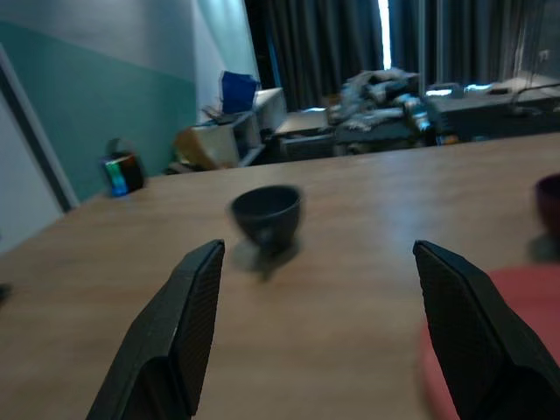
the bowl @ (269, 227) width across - 7 centimetres
